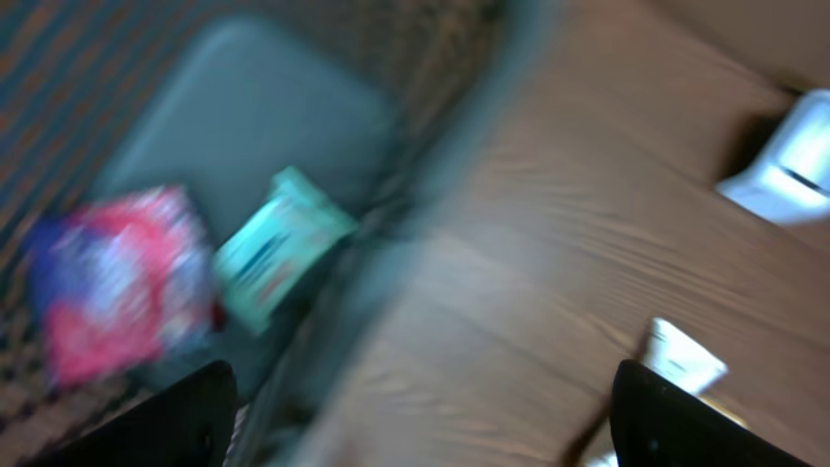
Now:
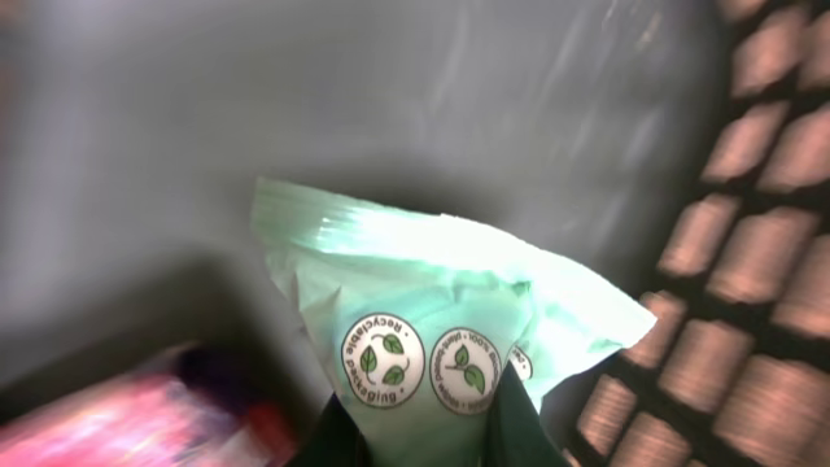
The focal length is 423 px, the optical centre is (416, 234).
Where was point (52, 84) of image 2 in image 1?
[158, 104]
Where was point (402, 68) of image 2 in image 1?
[298, 117]
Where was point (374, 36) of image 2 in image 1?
[289, 104]
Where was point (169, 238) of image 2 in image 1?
[188, 171]
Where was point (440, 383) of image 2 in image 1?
moved
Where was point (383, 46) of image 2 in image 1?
[292, 108]
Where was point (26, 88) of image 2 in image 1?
[150, 103]
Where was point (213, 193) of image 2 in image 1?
[212, 155]
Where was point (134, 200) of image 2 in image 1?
[177, 153]
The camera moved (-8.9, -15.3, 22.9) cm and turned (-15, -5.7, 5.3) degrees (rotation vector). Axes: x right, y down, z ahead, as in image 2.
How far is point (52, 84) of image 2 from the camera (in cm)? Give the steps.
In image 1: (158, 104)
Lens distortion: small
Corrected for the turn = (158, 104) rotated by (15, 5.7, -5.3) degrees = (171, 7)
Parallax in x = 171 - 52 = 119 px
Pixels from centre = 171 - 416 = -245 px
Depth = (focal length * move right - pixels from centre * move ahead) / parallax = (423 * (-8.9) - (-245) * 22.9) / 119 = (-3764.7 - (-5610.5)) / 119 = 1845.8 / 119 = 15.5 cm
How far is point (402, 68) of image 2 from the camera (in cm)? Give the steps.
In image 1: (298, 117)
Lens distortion: small
Corrected for the turn = (298, 117) rotated by (15, 5.7, -5.3) degrees = (315, 1)
Parallax in x = 315 - 402 = -87 px
Pixels from centre = 315 - 416 = -101 px
Depth = (focal length * move right - pixels from centre * move ahead) / parallax = (423 * (-8.9) - (-101) * 22.9) / (-87) = (-3764.7 - (-2312.9)) / (-87) = -1451.8 / (-87) = 16.7 cm
